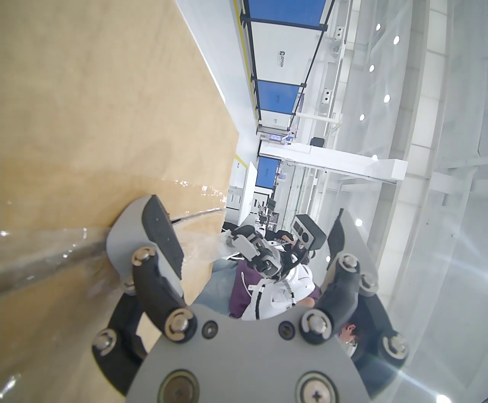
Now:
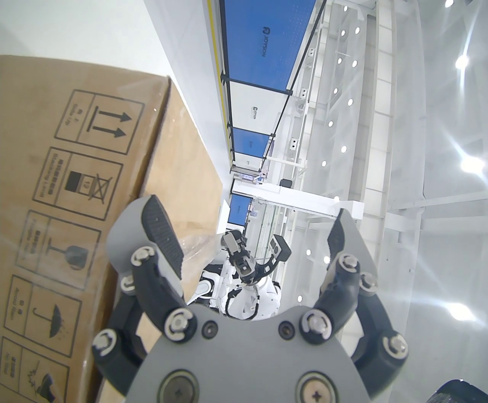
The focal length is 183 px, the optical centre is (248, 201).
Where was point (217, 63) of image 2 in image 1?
[235, 2]
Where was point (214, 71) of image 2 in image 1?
[232, 12]
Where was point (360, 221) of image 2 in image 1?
[401, 182]
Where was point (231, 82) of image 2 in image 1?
[252, 23]
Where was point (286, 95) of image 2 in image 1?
[319, 33]
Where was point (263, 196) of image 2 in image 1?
[292, 158]
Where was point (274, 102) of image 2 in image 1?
[304, 44]
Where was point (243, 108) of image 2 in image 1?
[268, 55]
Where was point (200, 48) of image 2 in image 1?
out of view
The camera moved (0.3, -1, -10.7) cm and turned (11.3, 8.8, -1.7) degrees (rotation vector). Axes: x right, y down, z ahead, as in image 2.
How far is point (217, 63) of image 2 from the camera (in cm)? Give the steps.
Same point in image 1: (235, 2)
Lens distortion: too large to triangulate
Depth ≈ 242.4 cm
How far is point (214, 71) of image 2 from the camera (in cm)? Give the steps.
Same point in image 1: (232, 12)
Lens distortion: too large to triangulate
Depth ≈ 245.6 cm
